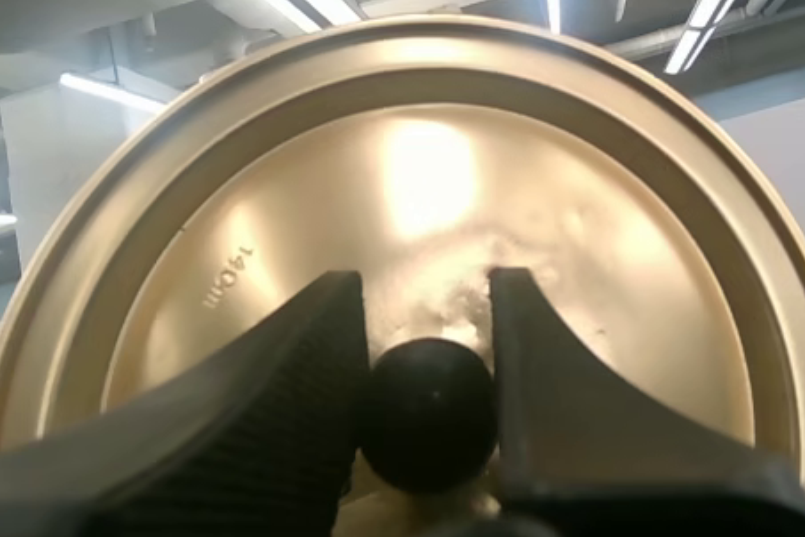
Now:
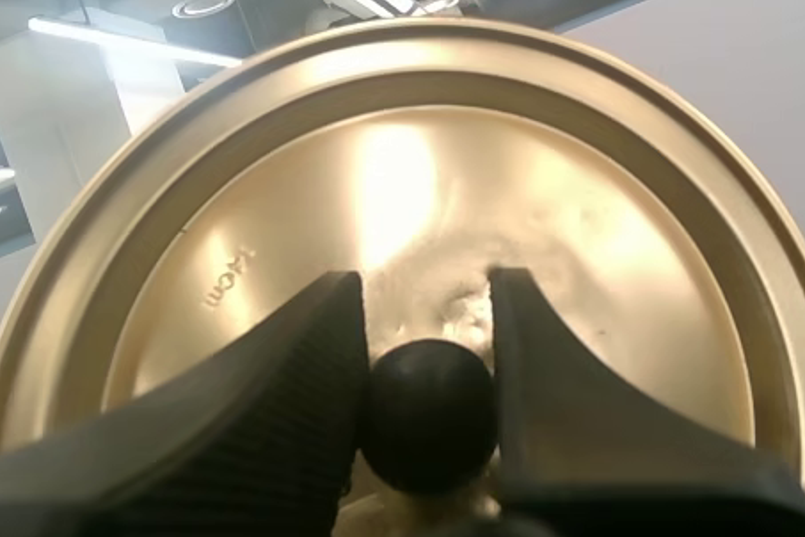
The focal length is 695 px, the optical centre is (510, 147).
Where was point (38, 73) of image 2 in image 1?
[59, 125]
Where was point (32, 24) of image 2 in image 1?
[64, 78]
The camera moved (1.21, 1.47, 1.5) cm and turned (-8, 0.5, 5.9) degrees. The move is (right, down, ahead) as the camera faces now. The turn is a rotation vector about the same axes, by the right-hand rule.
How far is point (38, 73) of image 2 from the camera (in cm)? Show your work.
In image 1: (59, 125)
Lens distortion: small
With the camera's turn undone = (59, 125) rotated by (8, -0.5, -5.9) degrees = (41, 74)
Shift in x = 41 - 38 = 3 px, too small to triangulate
Depth by eye ≈ 370.9 cm
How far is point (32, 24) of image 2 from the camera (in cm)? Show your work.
In image 1: (64, 78)
Lens distortion: small
With the camera's turn undone = (64, 78) rotated by (8, -0.5, -5.9) degrees = (37, 26)
Shift in x = 37 - 32 = 5 px, too small to triangulate
Depth by eye ≈ 285.5 cm
